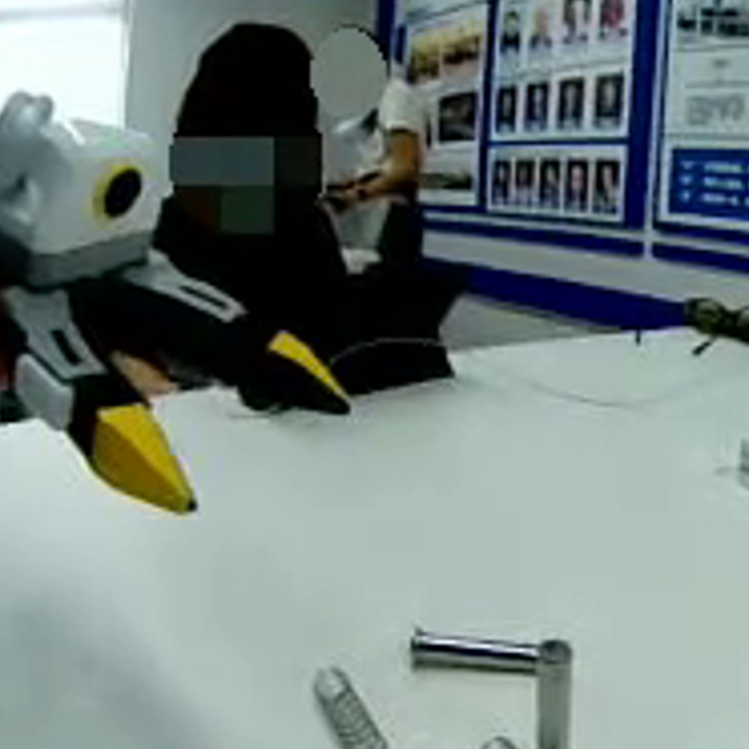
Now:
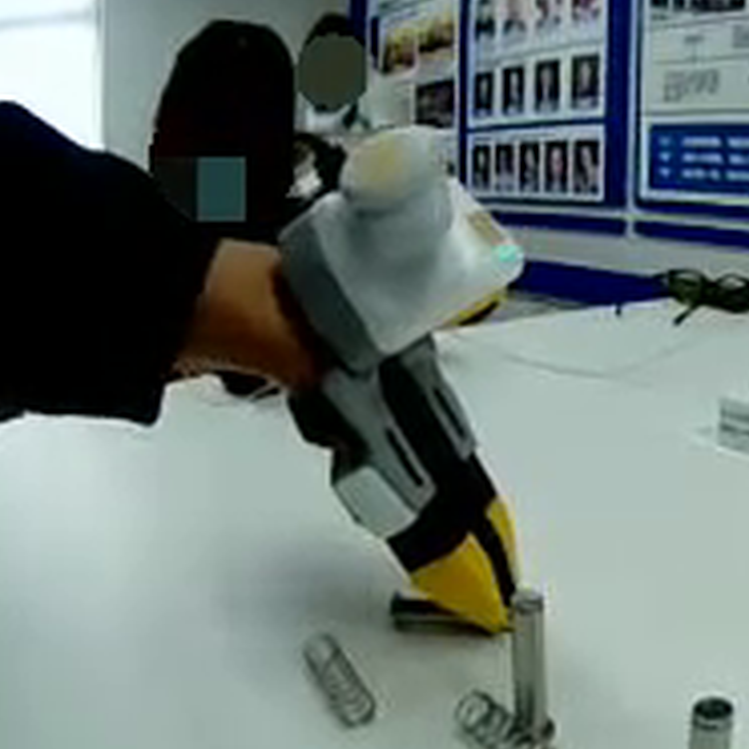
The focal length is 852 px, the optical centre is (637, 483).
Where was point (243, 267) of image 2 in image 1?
moved
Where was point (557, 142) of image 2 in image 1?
[578, 161]
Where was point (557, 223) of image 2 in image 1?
[575, 242]
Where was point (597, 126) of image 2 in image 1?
[619, 147]
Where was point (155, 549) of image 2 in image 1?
[170, 567]
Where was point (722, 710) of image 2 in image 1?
out of view
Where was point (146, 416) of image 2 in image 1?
moved
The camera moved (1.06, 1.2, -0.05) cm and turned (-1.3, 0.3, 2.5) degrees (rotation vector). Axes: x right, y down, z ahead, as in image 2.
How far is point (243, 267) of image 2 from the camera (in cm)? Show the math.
Same point in image 1: it moved, so can't triangulate
Estimated depth ≈ 29.2 cm
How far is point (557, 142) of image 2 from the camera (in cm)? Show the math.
Same point in image 1: (578, 161)
Lens distortion: too large to triangulate
Estimated depth ≈ 319.5 cm
